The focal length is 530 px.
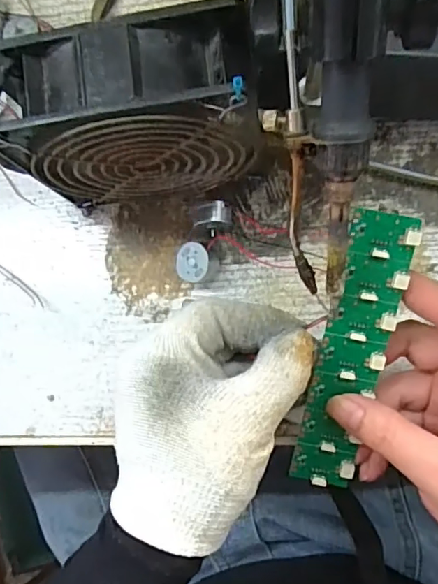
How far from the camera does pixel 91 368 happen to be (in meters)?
0.333

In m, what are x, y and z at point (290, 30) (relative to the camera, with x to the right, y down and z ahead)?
(0.026, -0.096, 0.204)

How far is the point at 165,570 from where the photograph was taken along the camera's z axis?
0.221m

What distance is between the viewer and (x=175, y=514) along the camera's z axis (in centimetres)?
21.5

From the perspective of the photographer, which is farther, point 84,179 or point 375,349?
point 84,179

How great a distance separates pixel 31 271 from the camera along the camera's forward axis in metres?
0.346

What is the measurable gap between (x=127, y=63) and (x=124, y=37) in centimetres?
1.1

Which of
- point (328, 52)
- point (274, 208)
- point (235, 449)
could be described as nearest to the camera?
point (328, 52)

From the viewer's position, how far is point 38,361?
1.113 feet

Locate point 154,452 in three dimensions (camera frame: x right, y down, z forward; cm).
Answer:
(-2.7, 6.7, 21.9)

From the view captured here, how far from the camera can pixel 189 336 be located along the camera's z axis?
0.776 feet

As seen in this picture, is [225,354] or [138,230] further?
[138,230]

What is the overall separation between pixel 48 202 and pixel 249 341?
182mm

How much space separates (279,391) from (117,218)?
0.580 feet

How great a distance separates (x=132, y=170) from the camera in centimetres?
28.5

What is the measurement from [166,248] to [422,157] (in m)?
0.165

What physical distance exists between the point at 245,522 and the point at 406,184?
269 millimetres

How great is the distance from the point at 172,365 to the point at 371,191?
6.96 inches

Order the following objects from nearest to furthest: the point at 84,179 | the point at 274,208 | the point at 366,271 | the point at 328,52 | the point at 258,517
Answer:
the point at 328,52, the point at 366,271, the point at 84,179, the point at 274,208, the point at 258,517

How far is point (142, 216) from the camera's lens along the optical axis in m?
0.343

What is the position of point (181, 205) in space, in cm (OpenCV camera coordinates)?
(-2.4, -5.5, 34.0)

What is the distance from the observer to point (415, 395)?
10.58 inches

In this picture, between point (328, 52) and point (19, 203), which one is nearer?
point (328, 52)
